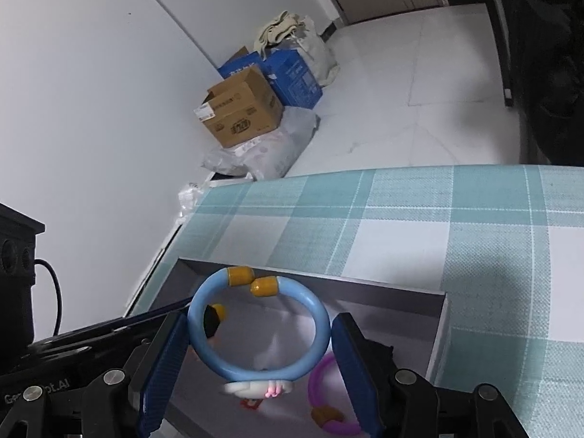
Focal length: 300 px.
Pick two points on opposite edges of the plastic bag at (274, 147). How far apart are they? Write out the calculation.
Actual size ≈ 41.4 cm
Edge pixels: (227, 175), (317, 122)
Size in the image = √((317 - 227)² + (175 - 122)²) = 104 px
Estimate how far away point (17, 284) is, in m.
0.13
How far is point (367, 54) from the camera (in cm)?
134.6
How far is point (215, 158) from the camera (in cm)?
115.5
